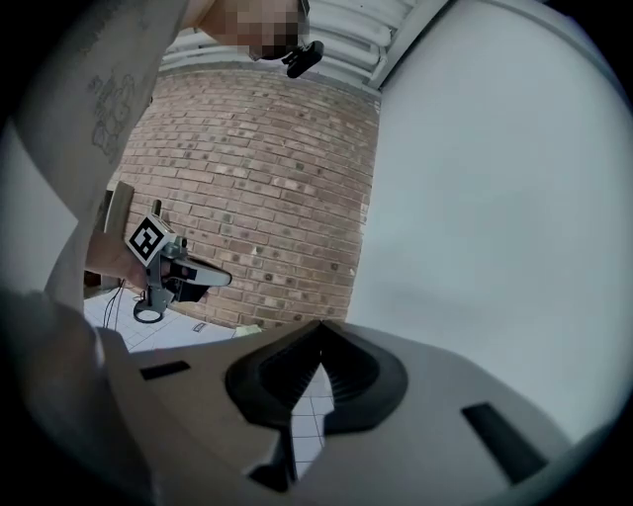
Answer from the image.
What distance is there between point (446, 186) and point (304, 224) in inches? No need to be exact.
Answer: 24
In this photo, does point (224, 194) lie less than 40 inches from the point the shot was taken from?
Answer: yes
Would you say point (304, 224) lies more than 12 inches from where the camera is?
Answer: yes
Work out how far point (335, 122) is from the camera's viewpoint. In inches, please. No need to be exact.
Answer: 30
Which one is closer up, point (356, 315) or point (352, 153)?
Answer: point (356, 315)
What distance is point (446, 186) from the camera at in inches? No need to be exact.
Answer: 14
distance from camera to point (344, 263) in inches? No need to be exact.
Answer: 31
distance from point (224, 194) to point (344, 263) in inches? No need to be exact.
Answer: 28
